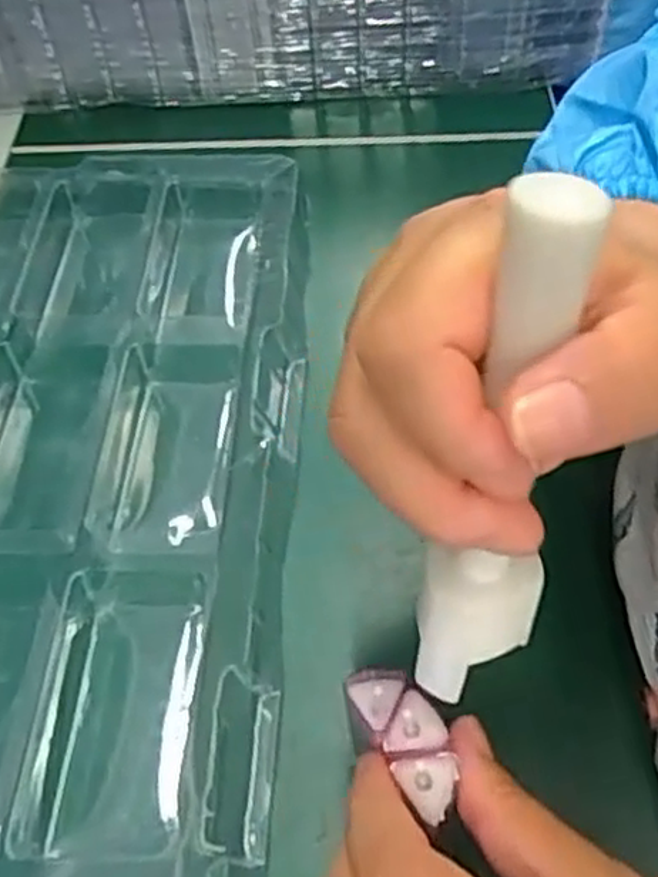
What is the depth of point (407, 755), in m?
0.233
